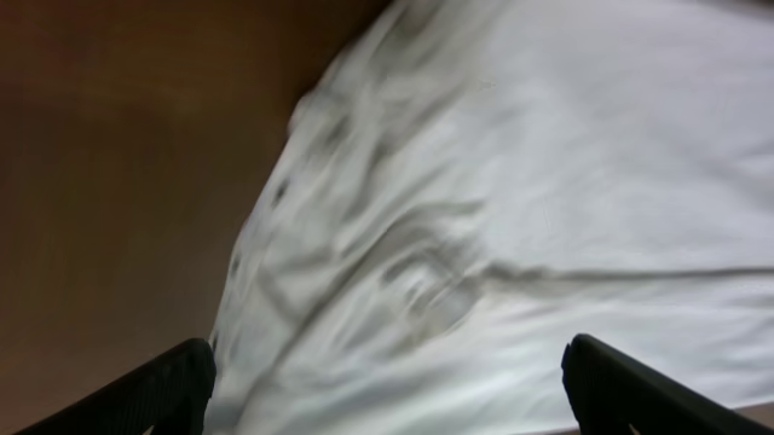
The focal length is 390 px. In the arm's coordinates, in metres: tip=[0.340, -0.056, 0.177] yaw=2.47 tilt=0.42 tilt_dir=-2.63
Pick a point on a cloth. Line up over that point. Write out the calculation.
Cloth: pixel (517, 199)
Spot straight below the gripper: (344, 248)
Error right in the picture ≈ 0.129 m
Error up in the picture ≈ 0.035 m
Picture right, in the arm's axes = (cos(yaw), sin(yaw)) = (cos(2.47), sin(2.47)) = (-0.783, 0.622)
Picture up, in the arm's axes = (-sin(yaw), cos(yaw)) = (-0.622, -0.783)
Move = error right × picture right + error up × picture up = 0.129 × (-0.783, 0.622) + 0.035 × (-0.622, -0.783) = (-0.123, 0.053) m
Goal = tip + move = (0.340, -0.056) + (-0.123, 0.053) = (0.217, -0.003) m
Distance to move = √((-0.123)² + 0.053²) = 0.134 m
Lined up already (within 0.02 m)? 0.134 ≥ 0.02, so no
